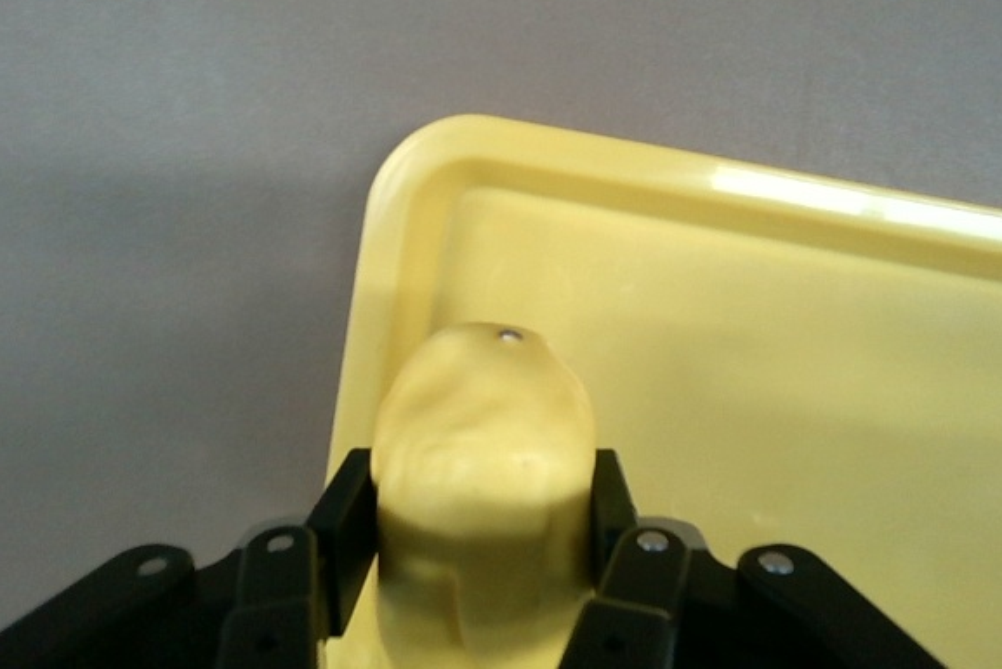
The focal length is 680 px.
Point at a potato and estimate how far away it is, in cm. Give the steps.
Position in the image: (481, 489)
Edge pixels: (377, 496), (589, 496)
Size in the image = 589 - 377 = 212 px
True size: about 4.4 cm
Depth = focal length * true size / size in the image = 680 * 4.4 / 212 = 14.1 cm
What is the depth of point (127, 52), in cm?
26.4
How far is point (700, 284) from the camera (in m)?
0.256
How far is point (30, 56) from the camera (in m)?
0.267
